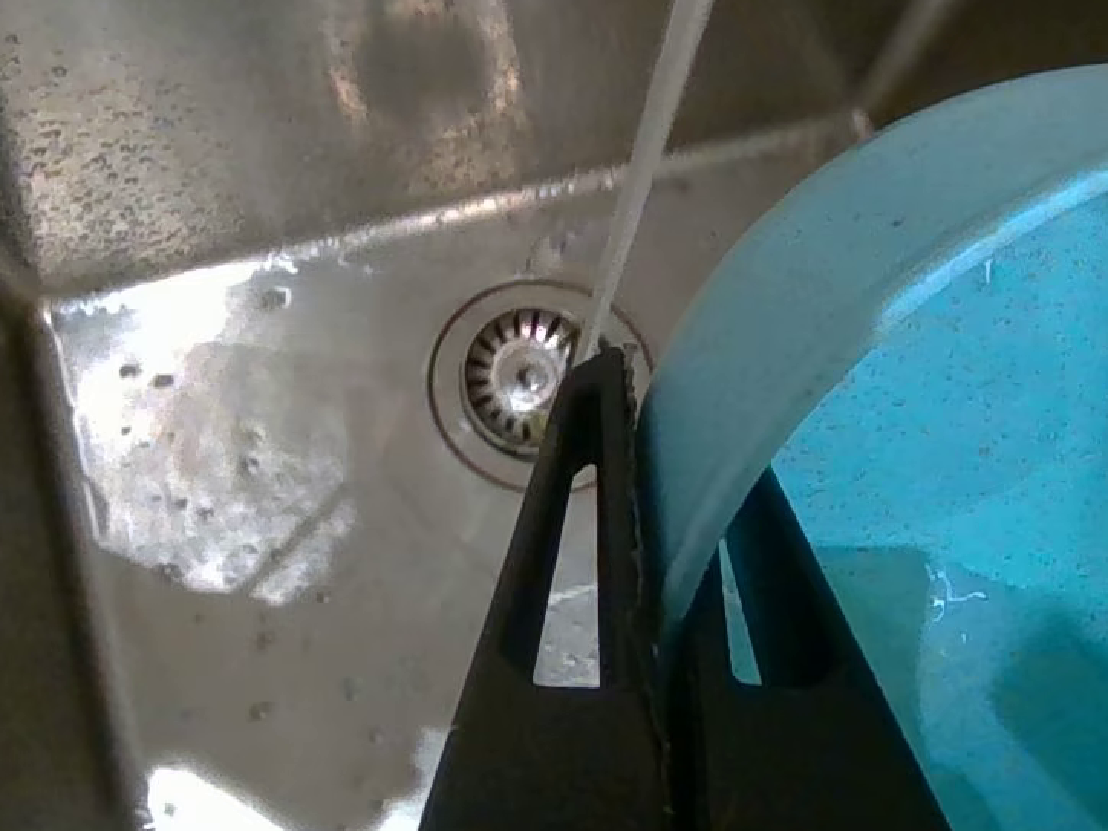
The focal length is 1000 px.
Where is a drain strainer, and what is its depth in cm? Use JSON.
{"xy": [508, 340], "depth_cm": 50.8}
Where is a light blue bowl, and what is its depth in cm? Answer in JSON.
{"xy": [1099, 345], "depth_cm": 14.9}
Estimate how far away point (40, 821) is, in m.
0.34
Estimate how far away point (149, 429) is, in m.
0.47
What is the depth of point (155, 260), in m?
0.48
